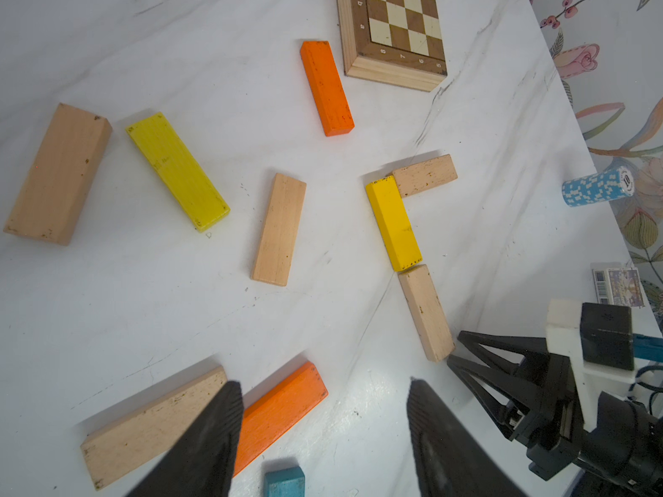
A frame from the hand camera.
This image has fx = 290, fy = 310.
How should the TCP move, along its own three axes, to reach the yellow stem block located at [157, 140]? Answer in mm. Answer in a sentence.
The fingertips will meet the yellow stem block located at [157, 140] after a gripper-frame move of 128 mm to the left, 51 mm up and 162 mm forward.

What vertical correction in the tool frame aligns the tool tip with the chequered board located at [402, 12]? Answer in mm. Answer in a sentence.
The up/down move of the end effector in its own frame that lines it up with the chequered board located at [402, 12] is 154 mm up.

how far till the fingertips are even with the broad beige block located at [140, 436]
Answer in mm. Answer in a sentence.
The gripper's remaining advance to be level with the broad beige block located at [140, 436] is 49 mm.

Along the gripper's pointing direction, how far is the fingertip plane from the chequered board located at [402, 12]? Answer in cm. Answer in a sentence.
The chequered board located at [402, 12] lies ahead of the gripper tips, along the gripper axis, by 32.6 cm.

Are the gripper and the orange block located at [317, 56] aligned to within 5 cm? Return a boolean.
False

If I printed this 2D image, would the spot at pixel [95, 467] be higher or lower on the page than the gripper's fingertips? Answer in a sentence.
In the 2D image, the spot at pixel [95, 467] appears lower than the gripper's fingertips.

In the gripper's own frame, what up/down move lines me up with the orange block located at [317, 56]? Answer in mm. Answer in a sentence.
The up/down move of the end effector in its own frame that lines it up with the orange block located at [317, 56] is 110 mm up.

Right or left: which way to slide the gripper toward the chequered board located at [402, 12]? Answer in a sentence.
Relative to the end effector, the chequered board located at [402, 12] falls on the right.

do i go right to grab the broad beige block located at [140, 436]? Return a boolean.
False

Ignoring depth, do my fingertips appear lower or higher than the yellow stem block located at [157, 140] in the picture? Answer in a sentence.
In the picture, the fingertips appear lower than the yellow stem block located at [157, 140].

